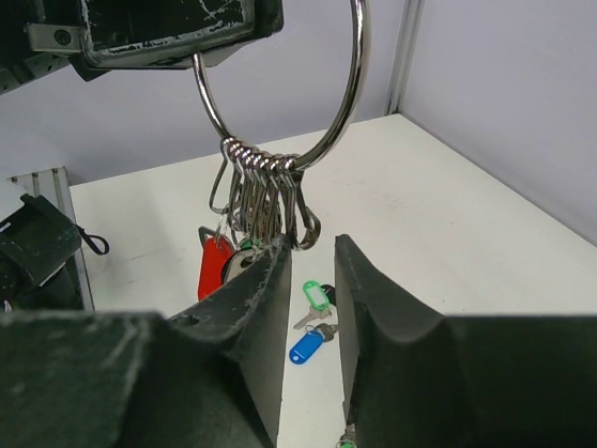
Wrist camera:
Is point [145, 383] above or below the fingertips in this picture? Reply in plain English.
Point [145, 383] appears below the fingertips in the picture.
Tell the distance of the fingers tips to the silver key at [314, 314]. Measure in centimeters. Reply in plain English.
About 39.1 centimetres from the silver key at [314, 314].
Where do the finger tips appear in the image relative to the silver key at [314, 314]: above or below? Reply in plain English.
In the image, the finger tips are above the silver key at [314, 314].
